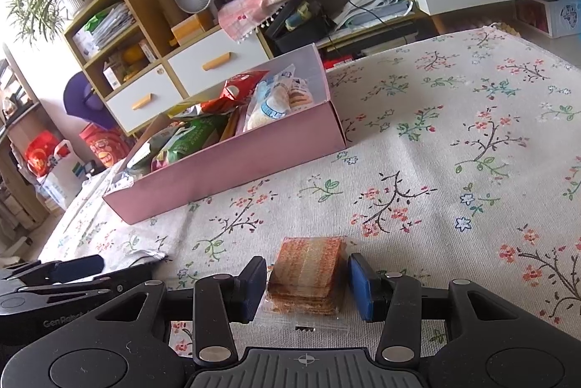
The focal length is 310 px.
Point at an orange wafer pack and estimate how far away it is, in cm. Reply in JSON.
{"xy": [307, 275], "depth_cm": 13.1}
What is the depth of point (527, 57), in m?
0.246
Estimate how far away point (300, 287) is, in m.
0.128
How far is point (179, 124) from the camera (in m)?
0.345
